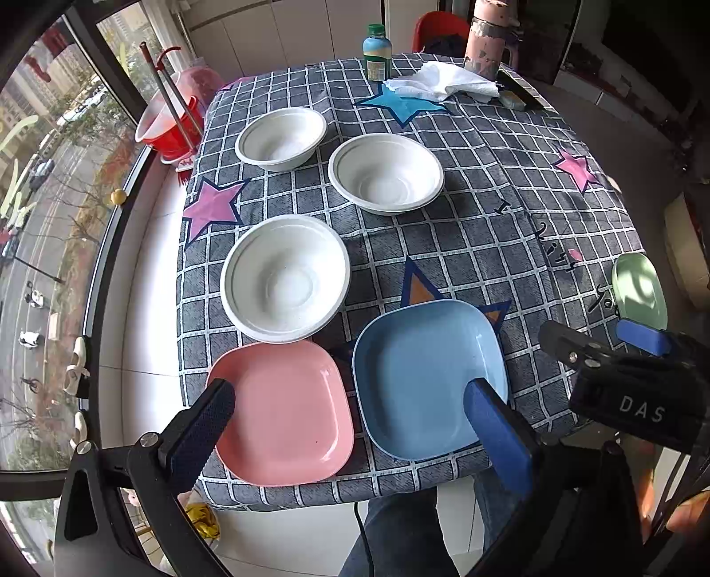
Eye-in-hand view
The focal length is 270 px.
Camera-to-pink plate at [284, 410] range in mm? Leave out the unit. 251
Is the blue plate at [428, 378] farther from the camera than the mop at [178, 102], or is it the other way around? mop
In three-dimensional space, how far apart are the mop at [178, 102] and the blue plate at [428, 378] in mm? Leave out the unit. 1135
What is the range offset of point [162, 328] behind the white cloth at [442, 81] in mm? Leave out the unit. 544
Please give distance of point [360, 485] from the white cloth at [442, 81]. Answer in mm. Leave out the unit. 609
Tell me the distance from the camera to point [360, 485]. Answer in mm. Leave out the unit. 217
